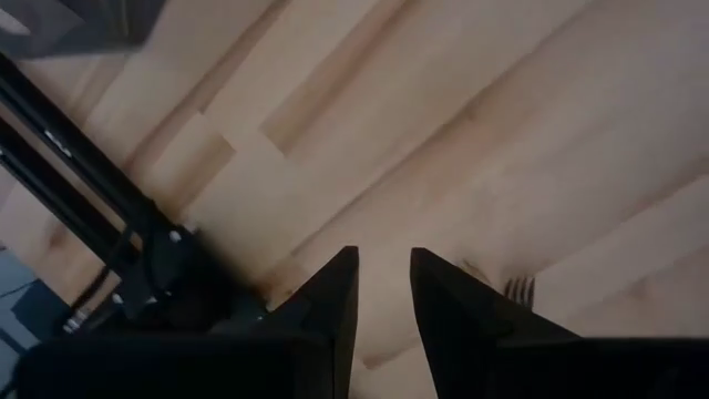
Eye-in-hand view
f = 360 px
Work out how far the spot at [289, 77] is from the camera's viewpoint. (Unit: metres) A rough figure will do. 0.27 metres
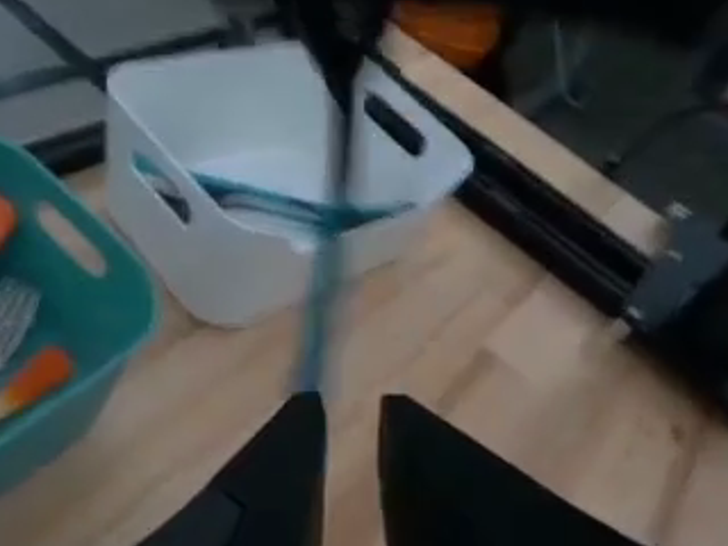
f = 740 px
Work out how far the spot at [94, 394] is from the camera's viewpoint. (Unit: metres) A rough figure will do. 0.27 metres
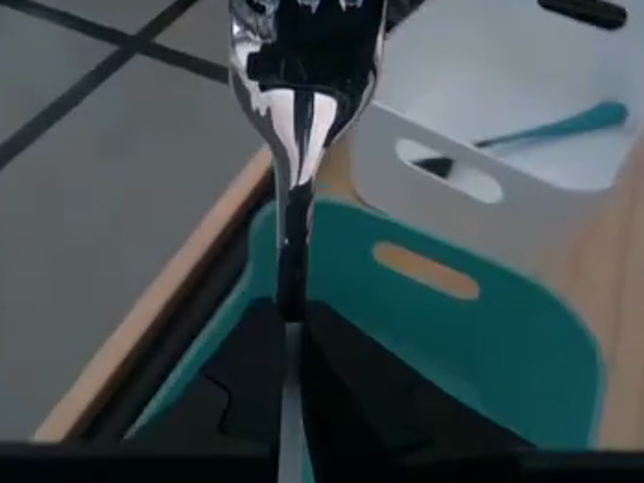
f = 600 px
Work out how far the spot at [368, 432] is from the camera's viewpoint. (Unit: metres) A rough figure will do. 0.07 metres
